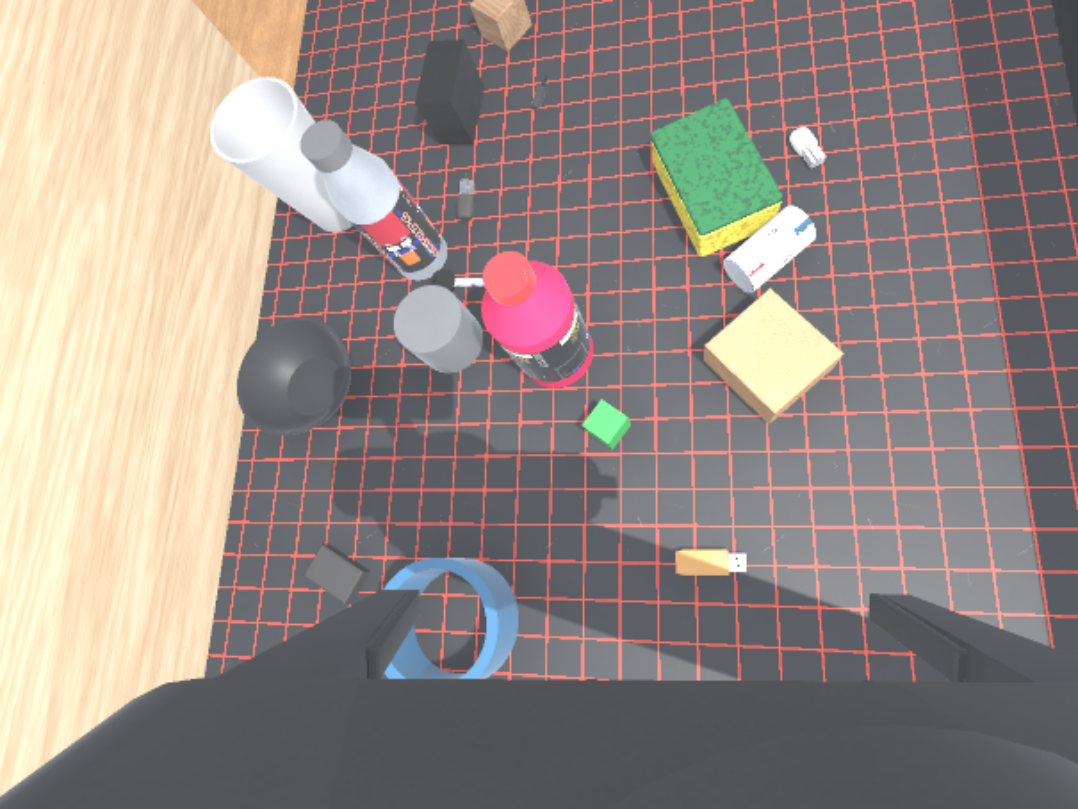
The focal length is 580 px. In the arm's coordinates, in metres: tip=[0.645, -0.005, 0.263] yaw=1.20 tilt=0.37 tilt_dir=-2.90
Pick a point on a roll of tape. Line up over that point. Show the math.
Roll of tape: pixel (496, 612)
Going straight down, the gripper lands at: (676, 577)
Error right in the picture ≈ -0.119 m
Error up in the picture ≈ -0.024 m
Picture right, in the arm's axes = (cos(yaw), sin(yaw)) = (cos(1.20), sin(1.20)) = (0.362, 0.932)
Picture up, in the arm's axes = (-sin(yaw), cos(yaw)) = (-0.932, 0.362)
Move = error right * picture right + error up * picture up = -0.119 * (0.362, 0.932) + (-0.024) * (-0.932, 0.362) = (-0.021, -0.120) m
New position = tip + move = (0.645, -0.005) + (-0.021, -0.120) = (0.624, -0.125) m
Length of the move = sqrt((-0.021)^2 + (-0.120)^2) = 0.122 m
Lined up before moving (within 0.02 m)? 0.122 >= 0.02, so no
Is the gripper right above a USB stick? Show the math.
USB stick: pixel (708, 562)
Going straight down, the gripper lands at: (676, 577)
Error right in the picture ≈ 0.023 m
Error up in the picture ≈ 0.011 m
Picture right, in the arm's axes = (cos(yaw), sin(yaw)) = (cos(1.20), sin(1.20)) = (0.362, 0.932)
Picture up, in the arm's axes = (-sin(yaw), cos(yaw)) = (-0.932, 0.362)
Move = error right * picture right + error up * picture up = 0.023 * (0.362, 0.932) + 0.011 * (-0.932, 0.362) = (-0.002, 0.025) m
New position = tip + move = (0.645, -0.005) + (-0.002, 0.025) = (0.643, 0.020) m
Length of the move = sqrt((-0.002)^2 + 0.025^2) = 0.025 m
Lined up (within 0.02 m)? 0.025 >= 0.02, so no
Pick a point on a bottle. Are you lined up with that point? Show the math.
Bottle: pixel (535, 319)
Going straight down, the gripper lands at: (676, 577)
Error right in the picture ≈ -0.080 m
Error up in the picture ≈ 0.159 m
Picture right, in the arm's axes = (cos(yaw), sin(yaw)) = (cos(1.20), sin(1.20)) = (0.362, 0.932)
Picture up, in the arm's axes = (-sin(yaw), cos(yaw)) = (-0.932, 0.362)
Move = error right * picture right + error up * picture up = -0.080 * (0.362, 0.932) + 0.159 * (-0.932, 0.362) = (-0.177, -0.017) m
New position = tip + move = (0.645, -0.005) + (-0.177, -0.017) = (0.468, -0.022) m
Length of the move = sqrt((-0.177)^2 + (-0.017)^2) = 0.178 m
Lined up (within 0.02 m)? 0.178 >= 0.02, so no
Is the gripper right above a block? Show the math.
Block: pixel (606, 424)
Going straight down, the gripper lands at: (676, 577)
Error right in the picture ≈ -0.046 m
Error up in the picture ≈ 0.109 m
Picture right, in the arm's axes = (cos(yaw), sin(yaw)) = (cos(1.20), sin(1.20)) = (0.362, 0.932)
Picture up, in the arm's axes = (-sin(yaw), cos(yaw)) = (-0.932, 0.362)
Move = error right * picture right + error up * picture up = -0.046 * (0.362, 0.932) + 0.109 * (-0.932, 0.362) = (-0.118, -0.003) m
New position = tip + move = (0.645, -0.005) + (-0.118, -0.003) = (0.527, -0.008) m
Length of the move = sqrt((-0.118)^2 + (-0.003)^2) = 0.118 m
Lined up (within 0.02 m)? 0.118 >= 0.02, so no
